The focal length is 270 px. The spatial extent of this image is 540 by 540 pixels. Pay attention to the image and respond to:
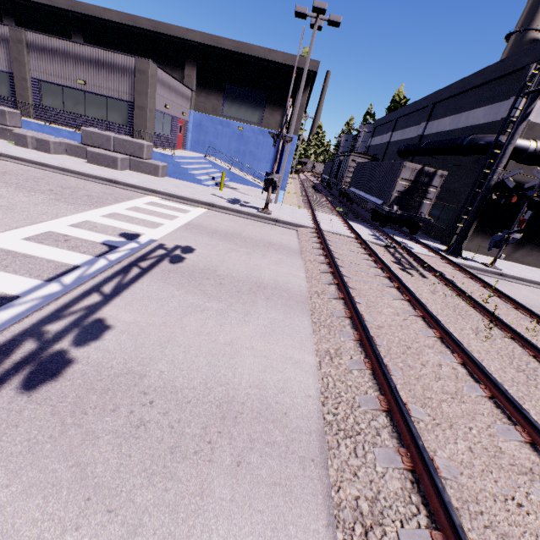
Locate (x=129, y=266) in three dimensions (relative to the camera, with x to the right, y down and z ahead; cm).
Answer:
(-328, -9, 630)

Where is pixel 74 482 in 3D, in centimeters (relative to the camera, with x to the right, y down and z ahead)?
(-177, 191, 244)

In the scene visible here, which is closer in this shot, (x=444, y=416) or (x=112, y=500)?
(x=112, y=500)

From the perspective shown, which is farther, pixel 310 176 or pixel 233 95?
pixel 310 176

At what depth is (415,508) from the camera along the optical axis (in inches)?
106

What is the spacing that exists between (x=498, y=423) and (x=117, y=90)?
2377 centimetres

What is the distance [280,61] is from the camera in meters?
22.5

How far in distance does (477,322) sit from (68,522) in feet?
30.4

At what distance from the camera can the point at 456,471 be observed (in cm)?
318

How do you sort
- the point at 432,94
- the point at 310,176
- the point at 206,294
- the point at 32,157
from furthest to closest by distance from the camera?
1. the point at 310,176
2. the point at 432,94
3. the point at 32,157
4. the point at 206,294

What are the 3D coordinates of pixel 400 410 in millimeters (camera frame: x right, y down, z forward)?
(1747, 1873, 3622)

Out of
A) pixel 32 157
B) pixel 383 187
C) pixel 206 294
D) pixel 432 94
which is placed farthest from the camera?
pixel 432 94

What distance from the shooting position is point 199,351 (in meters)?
4.28

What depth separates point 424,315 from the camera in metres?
6.88

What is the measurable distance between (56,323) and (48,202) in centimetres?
709

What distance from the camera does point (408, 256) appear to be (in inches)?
493

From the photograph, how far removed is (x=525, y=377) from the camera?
5678 mm

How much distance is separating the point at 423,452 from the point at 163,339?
378 centimetres

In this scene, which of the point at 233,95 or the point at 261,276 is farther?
the point at 233,95

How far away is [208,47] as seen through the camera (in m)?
23.2

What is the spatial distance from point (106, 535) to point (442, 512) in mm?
3011

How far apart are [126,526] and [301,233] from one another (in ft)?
37.4

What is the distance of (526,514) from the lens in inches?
114
